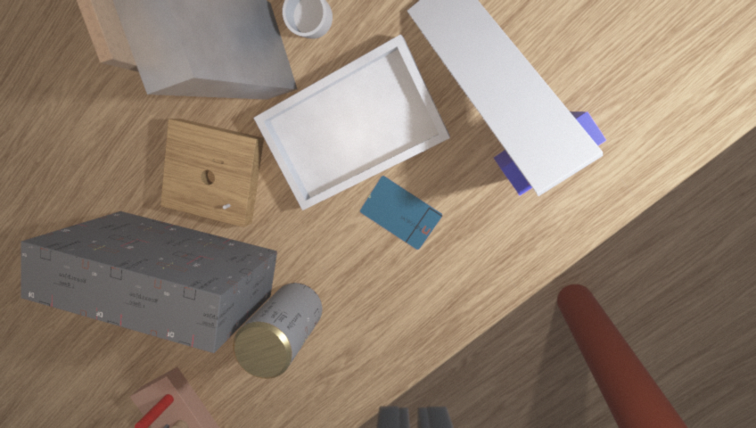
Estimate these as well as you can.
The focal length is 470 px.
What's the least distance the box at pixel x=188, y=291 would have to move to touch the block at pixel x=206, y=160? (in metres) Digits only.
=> 0.028
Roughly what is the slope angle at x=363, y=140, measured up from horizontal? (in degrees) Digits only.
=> 0
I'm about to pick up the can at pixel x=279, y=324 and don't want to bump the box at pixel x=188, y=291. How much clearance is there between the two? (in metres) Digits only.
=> 0.006
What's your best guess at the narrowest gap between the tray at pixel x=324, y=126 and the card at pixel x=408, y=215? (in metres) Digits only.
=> 0.006
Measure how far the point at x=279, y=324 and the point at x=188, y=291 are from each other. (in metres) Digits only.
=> 0.098
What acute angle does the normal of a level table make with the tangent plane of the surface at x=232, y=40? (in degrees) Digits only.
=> 0
